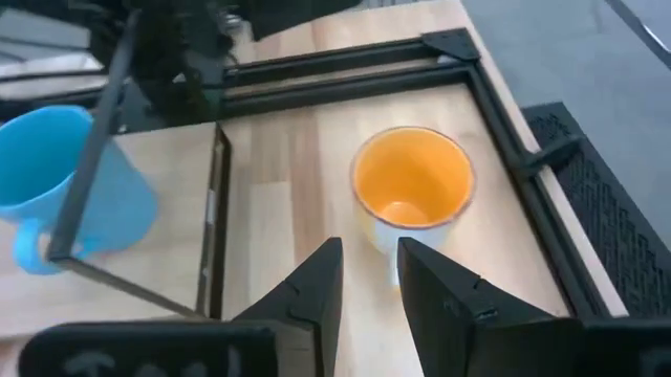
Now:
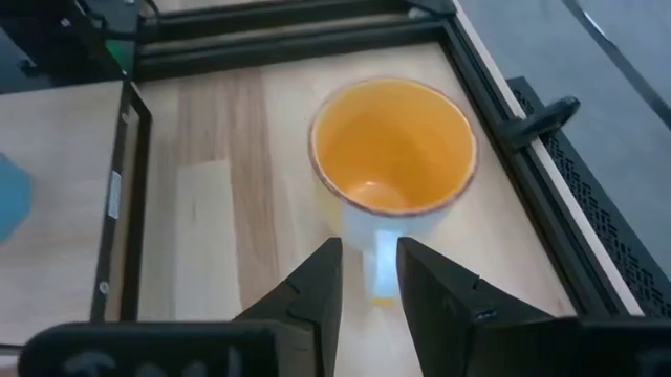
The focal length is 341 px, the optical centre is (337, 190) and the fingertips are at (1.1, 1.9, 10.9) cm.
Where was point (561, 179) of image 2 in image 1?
[565, 203]
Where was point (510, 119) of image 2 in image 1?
[521, 153]
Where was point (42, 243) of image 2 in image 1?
[164, 240]
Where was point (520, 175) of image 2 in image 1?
[528, 200]
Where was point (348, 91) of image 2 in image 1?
[380, 137]
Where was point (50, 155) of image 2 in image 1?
[168, 177]
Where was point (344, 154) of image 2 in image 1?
[378, 182]
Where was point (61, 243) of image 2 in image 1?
[176, 241]
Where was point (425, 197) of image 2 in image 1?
[438, 214]
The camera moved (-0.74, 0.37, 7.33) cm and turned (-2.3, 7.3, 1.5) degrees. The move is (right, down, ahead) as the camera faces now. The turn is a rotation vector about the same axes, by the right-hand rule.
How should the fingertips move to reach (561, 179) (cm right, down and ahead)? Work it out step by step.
Same point in image 1: (565, 203)
Lens distortion: small
With the camera's turn undone = (565, 203) rotated by (2.3, -7.3, -1.5) degrees = (507, 184)
Parallax in x = 507 - 561 = -54 px
Pixels from centre = 507 - 337 = 170 px
Depth = (focal length * move right - pixels from centre * move ahead) / parallax = (341 * (-0.74) - 170 * 7.33) / (-54) = (-252.34 - 1246.1) / (-54) = -1498.44 / (-54) = 27.7 cm
Right of the camera ≈ 18.4 cm
Down from the camera ≈ -0.9 cm
From the fingertips = (right, down, depth) - fingertips = (18.4, -0.9, 27.7) - (1.1, 1.9, 10.9) = (17.3, -2.8, 16.8) cm
If I closed now, would that point be between the fingertips? no
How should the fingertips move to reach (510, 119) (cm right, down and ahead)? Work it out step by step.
Same point in image 1: (521, 153)
Lens distortion: small
With the camera's turn undone = (521, 153) rotated by (2.3, -7.3, -1.5) degrees = (468, 138)
Parallax in x = 468 - 510 = -42 px
Pixels from centre = 468 - 337 = 131 px
Depth = (focal length * move right - pixels from centre * move ahead) / parallax = (341 * (-0.74) - 131 * 7.33) / (-42) = (-252.34 - 960.23) / (-42) = -1212.57 / (-42) = 28.9 cm
Right of the camera = (x - centre x) * depth / focal length = (510 - 337) * 28.9 / 341 = 14.7 cm
Down from the camera = (y - centre y) * depth / focal length = (119 - 190) * 28.9 / 341 = -6.0 cm
From the fingertips = (right, down, depth) - fingertips = (14.7, -6.0, 28.9) - (1.1, 1.9, 10.9) = (13.6, -7.9, 18.0) cm
If I closed now, would that point be between the fingertips? no
